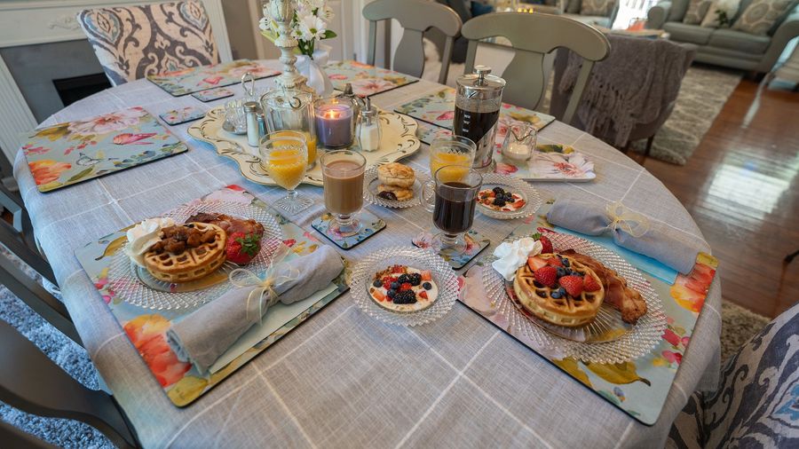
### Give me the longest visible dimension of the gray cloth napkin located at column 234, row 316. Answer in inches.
around 9.4 inches

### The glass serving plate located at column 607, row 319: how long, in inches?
around 9.5 inches

